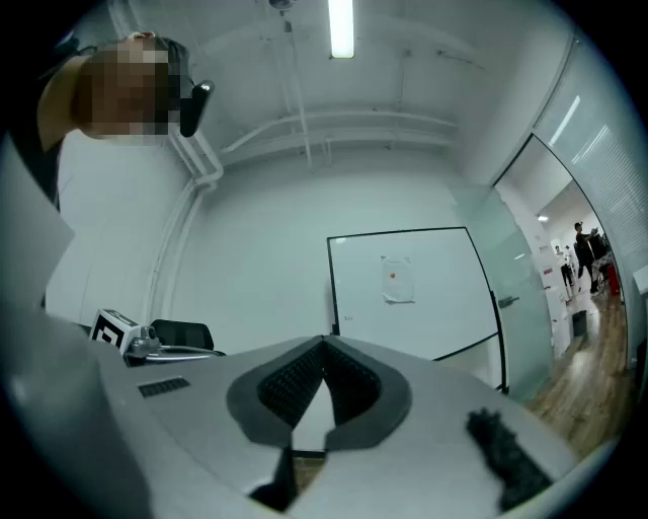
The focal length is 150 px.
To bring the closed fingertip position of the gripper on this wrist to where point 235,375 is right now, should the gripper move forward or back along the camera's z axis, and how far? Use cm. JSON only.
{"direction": "back", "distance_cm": 4.7}

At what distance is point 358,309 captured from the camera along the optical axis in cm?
85.8

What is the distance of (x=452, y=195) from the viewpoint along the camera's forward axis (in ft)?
5.209

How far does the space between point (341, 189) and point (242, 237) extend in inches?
48.06

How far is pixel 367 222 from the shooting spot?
4.789 ft

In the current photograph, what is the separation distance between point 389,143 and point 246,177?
2236 millimetres

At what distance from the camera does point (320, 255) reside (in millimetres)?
1347

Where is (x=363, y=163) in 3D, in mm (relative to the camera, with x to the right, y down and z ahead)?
(508, -1293, 1859)

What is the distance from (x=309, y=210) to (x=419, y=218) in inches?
46.41

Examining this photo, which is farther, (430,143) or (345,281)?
(430,143)

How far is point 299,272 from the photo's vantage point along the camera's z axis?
1297 mm

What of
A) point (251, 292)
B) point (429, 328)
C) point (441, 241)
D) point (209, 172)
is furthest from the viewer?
point (209, 172)

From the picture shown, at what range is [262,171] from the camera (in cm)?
192.8

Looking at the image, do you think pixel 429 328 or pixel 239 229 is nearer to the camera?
pixel 429 328

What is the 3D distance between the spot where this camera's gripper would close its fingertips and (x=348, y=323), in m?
0.804

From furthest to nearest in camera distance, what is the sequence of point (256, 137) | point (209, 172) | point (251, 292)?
point (256, 137) > point (209, 172) > point (251, 292)

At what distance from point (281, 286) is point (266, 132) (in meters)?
2.036

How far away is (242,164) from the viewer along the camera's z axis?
2010 millimetres

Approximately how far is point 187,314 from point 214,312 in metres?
0.360

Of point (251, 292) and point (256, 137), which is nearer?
point (251, 292)

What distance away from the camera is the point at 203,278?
4.350ft

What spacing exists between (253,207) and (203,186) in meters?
0.799

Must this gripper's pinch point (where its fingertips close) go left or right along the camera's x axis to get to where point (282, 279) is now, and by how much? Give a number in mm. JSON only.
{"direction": "left", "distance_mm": 369}

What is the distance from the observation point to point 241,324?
3.741ft

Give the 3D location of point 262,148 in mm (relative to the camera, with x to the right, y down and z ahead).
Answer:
(-865, -1490, 1720)

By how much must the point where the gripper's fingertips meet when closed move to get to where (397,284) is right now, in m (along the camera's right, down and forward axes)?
(0.448, 0.107, 0.791)

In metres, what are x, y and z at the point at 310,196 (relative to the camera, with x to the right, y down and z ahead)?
(-0.185, -0.705, 1.648)
